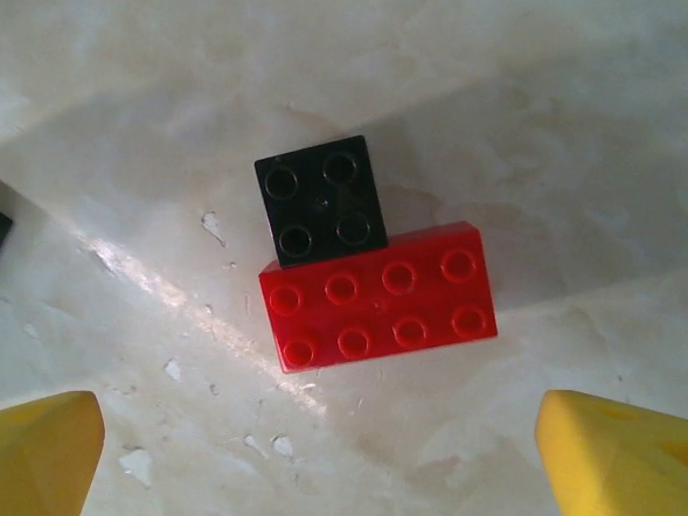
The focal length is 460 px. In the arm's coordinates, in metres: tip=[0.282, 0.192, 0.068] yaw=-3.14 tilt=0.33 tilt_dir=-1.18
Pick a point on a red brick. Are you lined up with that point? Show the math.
Red brick: at (381, 298)
Spot straight below the gripper: (337, 345)
Gap right in the image ~ 0.013 m
Gap up in the image ~ 0.014 m
Image right, in the arm's axes = (cos(yaw), sin(yaw)) = (cos(-3.14), sin(-3.14)) = (-1.000, -0.002)
Image up, in the arm's axes = (-sin(yaw), cos(yaw)) = (0.002, -1.000)
Move = gap right * image right + gap up * image up = 0.013 * (-1.000, -0.002) + 0.014 * (0.002, -1.000) = (-0.013, -0.014) m
Target = tip + move = (0.282, 0.192) + (-0.013, -0.014) = (0.269, 0.178) m
Length of the move = sqrt((-0.013)**2 + (-0.014)**2) = 0.019 m
Lined up (within 0.02 m)? 0.019 < 0.02, so yes
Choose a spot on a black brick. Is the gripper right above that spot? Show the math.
Black brick: at (320, 200)
Spot straight below the gripper: (337, 345)
Gap right in the image ~ -0.004 m
Gap up in the image ~ 0.041 m
Image right, in the arm's axes = (cos(yaw), sin(yaw)) = (cos(-3.14), sin(-3.14)) = (-1.000, -0.002)
Image up, in the arm's axes = (-sin(yaw), cos(yaw)) = (0.002, -1.000)
Move = gap right * image right + gap up * image up = -0.004 * (-1.000, -0.002) + 0.041 * (0.002, -1.000) = (0.004, -0.041) m
Target = tip + move = (0.282, 0.192) + (0.004, -0.041) = (0.286, 0.151) m
Length of the move = sqrt(0.004**2 + (-0.041)**2) = 0.041 m
Lined up (within 0.02 m)? 0.041 >= 0.02, so no
